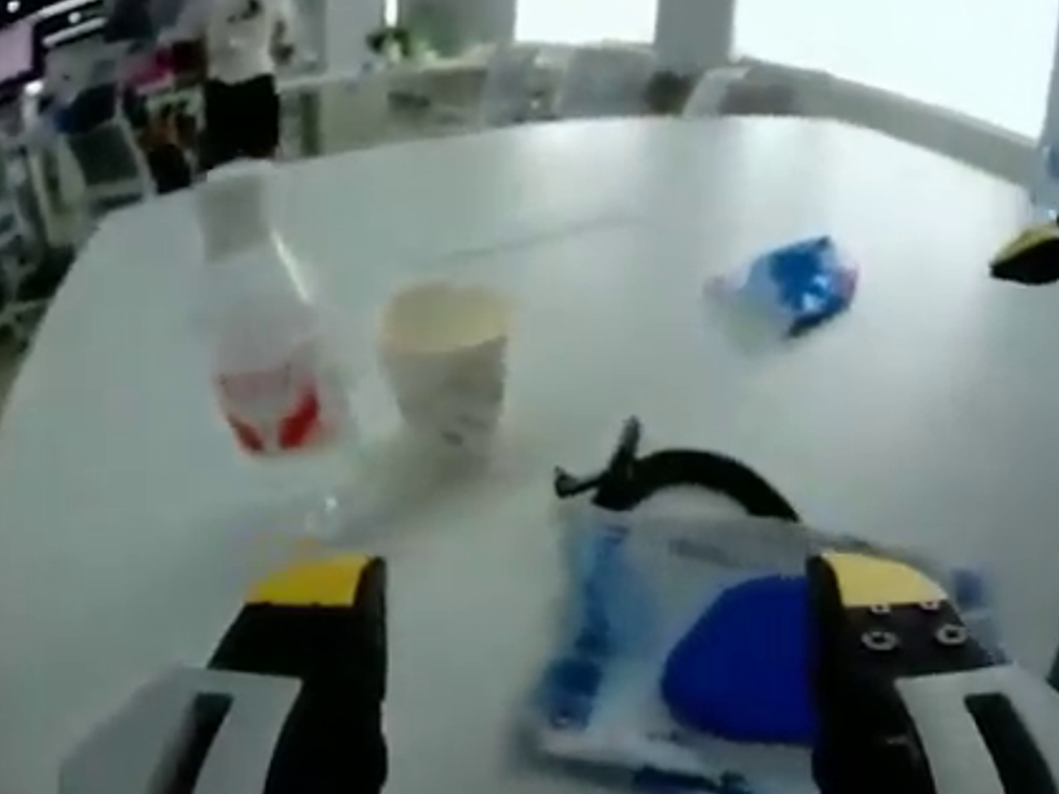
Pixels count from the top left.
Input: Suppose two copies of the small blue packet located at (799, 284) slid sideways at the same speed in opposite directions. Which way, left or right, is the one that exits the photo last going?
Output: left
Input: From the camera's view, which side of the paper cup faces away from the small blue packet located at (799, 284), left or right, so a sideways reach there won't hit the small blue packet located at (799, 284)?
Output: left
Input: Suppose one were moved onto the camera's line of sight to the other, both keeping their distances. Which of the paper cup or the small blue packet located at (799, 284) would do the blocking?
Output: the paper cup
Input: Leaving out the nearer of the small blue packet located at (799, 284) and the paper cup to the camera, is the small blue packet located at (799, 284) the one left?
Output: yes
